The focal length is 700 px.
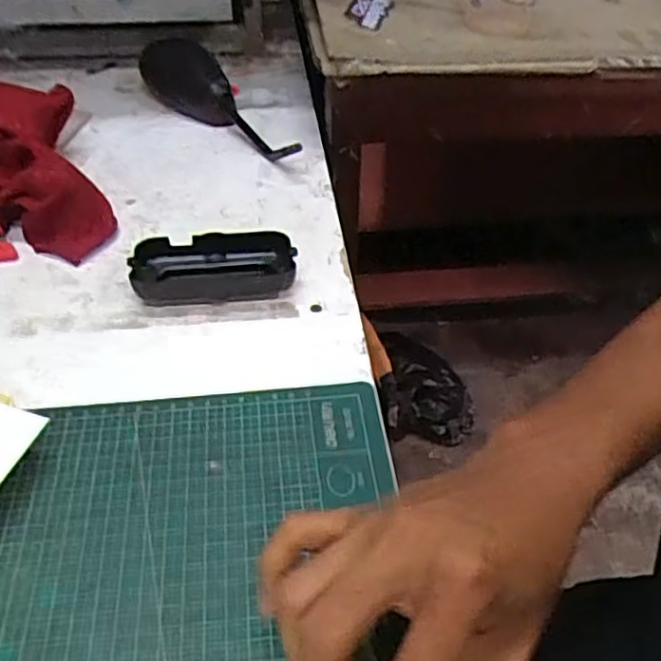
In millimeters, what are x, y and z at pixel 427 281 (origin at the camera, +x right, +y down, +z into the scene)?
(164, -82, 1181)

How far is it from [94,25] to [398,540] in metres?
0.760

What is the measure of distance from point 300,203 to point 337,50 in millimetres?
138

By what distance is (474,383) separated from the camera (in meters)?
1.380

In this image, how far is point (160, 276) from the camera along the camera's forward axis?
0.515 meters

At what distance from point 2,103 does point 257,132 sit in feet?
0.796

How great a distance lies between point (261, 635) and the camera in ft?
1.051

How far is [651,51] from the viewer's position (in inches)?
24.57

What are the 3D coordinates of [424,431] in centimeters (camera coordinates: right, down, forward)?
(18.0, 19.3, 133.7)

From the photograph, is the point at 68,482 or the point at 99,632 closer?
the point at 99,632

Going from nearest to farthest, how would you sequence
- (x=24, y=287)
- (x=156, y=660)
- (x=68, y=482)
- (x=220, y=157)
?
(x=156, y=660) → (x=68, y=482) → (x=24, y=287) → (x=220, y=157)

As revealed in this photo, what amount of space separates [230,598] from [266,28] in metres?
0.782

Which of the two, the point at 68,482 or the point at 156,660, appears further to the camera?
the point at 68,482

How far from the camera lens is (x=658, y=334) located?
366mm

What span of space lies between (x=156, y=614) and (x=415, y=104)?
48.5cm

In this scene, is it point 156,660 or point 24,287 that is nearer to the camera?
point 156,660

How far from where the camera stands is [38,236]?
0.554 metres

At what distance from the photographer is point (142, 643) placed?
1.043ft

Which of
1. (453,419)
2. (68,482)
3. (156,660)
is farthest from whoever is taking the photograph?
(453,419)

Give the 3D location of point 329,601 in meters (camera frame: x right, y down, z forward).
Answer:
(-0.001, 0.099, 0.255)

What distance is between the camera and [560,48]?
63.6 cm

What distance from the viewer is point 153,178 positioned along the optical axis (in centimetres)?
63.3

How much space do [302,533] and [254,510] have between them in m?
0.083
